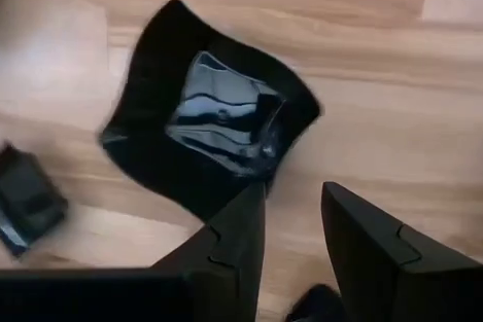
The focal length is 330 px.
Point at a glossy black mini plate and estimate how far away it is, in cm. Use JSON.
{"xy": [216, 110], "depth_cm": 18.6}
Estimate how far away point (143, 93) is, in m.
0.181
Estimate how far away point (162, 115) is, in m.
0.189
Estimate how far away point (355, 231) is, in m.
0.075
